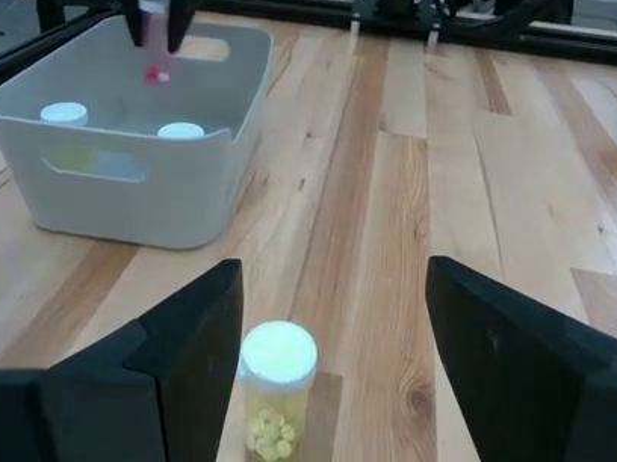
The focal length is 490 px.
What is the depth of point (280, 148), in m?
0.414
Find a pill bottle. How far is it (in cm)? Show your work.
Pixel: (280, 354)
Endpoints: (244, 391), (307, 391)
Apparent span = 307 - 244 = 63 px
True span ≈ 2.5 cm
Depth = focal length × true span / apparent span = 490 × 2.5 / 63 = 19.4 cm
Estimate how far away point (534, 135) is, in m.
0.473
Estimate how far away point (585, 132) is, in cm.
48.9
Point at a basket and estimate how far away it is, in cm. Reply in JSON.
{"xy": [118, 183], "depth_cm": 27.1}
